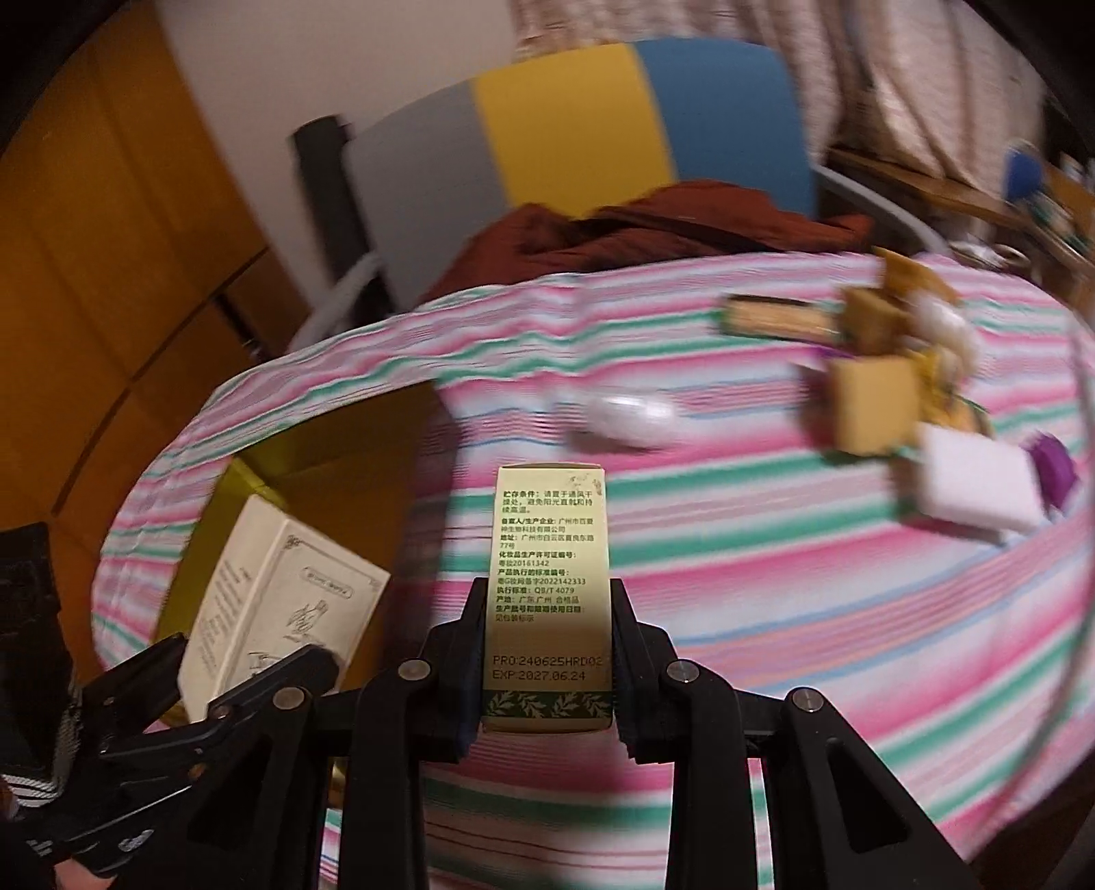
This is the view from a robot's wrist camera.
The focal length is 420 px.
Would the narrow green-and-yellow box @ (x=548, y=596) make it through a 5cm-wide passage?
yep
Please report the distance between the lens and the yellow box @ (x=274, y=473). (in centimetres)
about 36.9cm
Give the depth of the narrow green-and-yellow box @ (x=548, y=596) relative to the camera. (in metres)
about 0.097m
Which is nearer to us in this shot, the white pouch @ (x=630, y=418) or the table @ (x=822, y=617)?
the table
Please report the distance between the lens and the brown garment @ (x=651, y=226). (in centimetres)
about 49.2cm
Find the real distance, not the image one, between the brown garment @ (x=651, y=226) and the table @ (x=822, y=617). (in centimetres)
about 52.7cm
